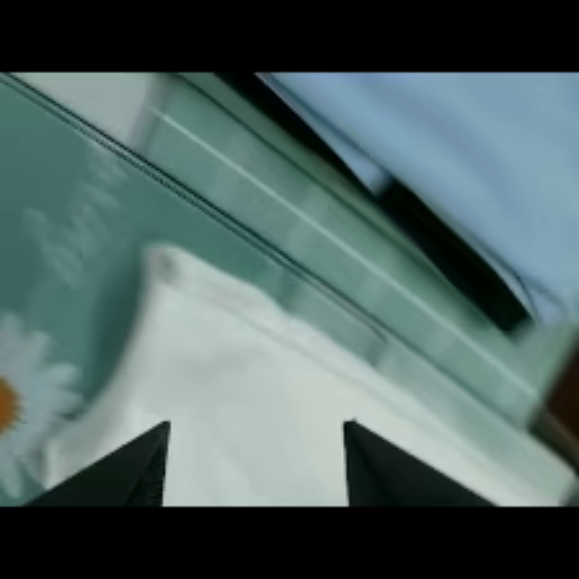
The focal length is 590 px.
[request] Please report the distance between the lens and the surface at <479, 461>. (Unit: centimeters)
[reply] Somewhere near 54.4 centimeters.
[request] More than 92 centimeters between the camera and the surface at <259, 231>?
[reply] No
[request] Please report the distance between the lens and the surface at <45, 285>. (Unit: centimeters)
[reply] Close to 39.2 centimeters.
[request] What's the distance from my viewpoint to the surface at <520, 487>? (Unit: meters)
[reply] I'd say 0.562 meters.
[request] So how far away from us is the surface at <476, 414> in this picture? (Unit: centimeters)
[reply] It's about 55.3 centimeters away.
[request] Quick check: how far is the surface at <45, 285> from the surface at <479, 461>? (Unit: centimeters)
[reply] Somewhere around 40.7 centimeters.
